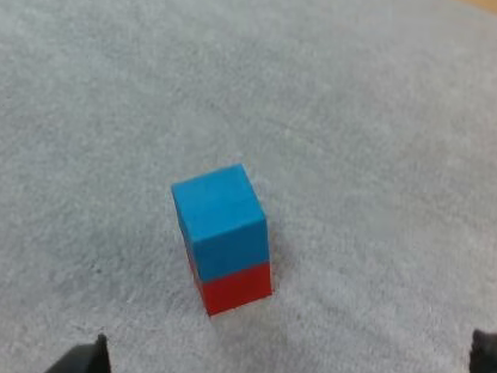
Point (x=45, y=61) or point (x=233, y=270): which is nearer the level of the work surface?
point (x=45, y=61)
